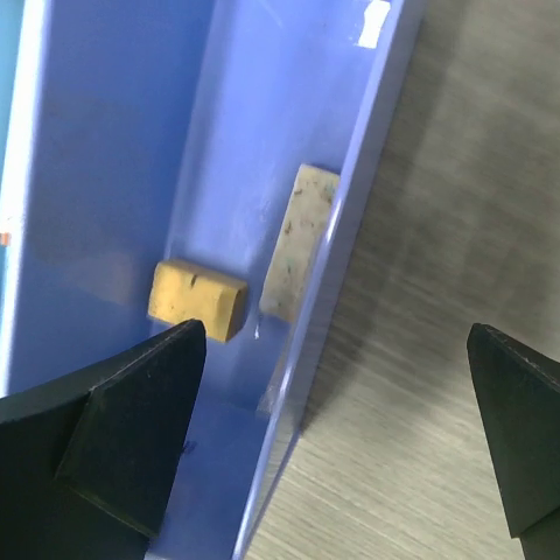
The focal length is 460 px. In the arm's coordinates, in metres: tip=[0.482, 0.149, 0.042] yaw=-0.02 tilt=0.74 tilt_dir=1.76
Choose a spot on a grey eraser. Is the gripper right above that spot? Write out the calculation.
Grey eraser: pixel (296, 239)
Where the gripper would land: (346, 317)
Error right in the image ≈ -0.014 m
Error up in the image ≈ 0.031 m
Image right, in the arm's axes = (cos(yaw), sin(yaw)) = (cos(-0.02), sin(-0.02)) = (1.000, -0.020)
Image up, in the arm's axes = (-sin(yaw), cos(yaw)) = (0.020, 1.000)
Move = error right * image right + error up * image up = -0.014 * (1.000, -0.020) + 0.031 * (0.020, 1.000) = (-0.013, 0.031) m
Goal = tip + move = (0.482, 0.149) + (-0.013, 0.031) = (0.469, 0.180) m
Distance to move = sqrt((-0.013)^2 + 0.031^2) = 0.034 m
Lined up (within 0.02 m)? 0.034 >= 0.02, so no
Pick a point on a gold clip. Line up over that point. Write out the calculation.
Gold clip: pixel (198, 293)
Where the gripper would land: (346, 317)
Error right in the image ≈ -0.049 m
Error up in the image ≈ 0.011 m
Image right, in the arm's axes = (cos(yaw), sin(yaw)) = (cos(-0.02), sin(-0.02)) = (1.000, -0.020)
Image up, in the arm's axes = (-sin(yaw), cos(yaw)) = (0.020, 1.000)
Move = error right * image right + error up * image up = -0.049 * (1.000, -0.020) + 0.011 * (0.020, 1.000) = (-0.049, 0.012) m
Goal = tip + move = (0.482, 0.149) + (-0.049, 0.012) = (0.433, 0.161) m
Distance to move = sqrt((-0.049)^2 + 0.012^2) = 0.050 m
Lined up already (within 0.02 m)? 0.050 >= 0.02, so no
